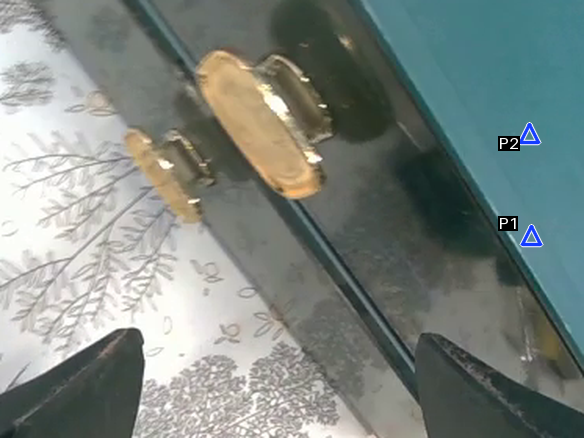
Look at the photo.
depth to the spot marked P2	13.5 cm
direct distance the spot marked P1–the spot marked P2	2.3 cm
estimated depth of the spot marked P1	12.8 cm
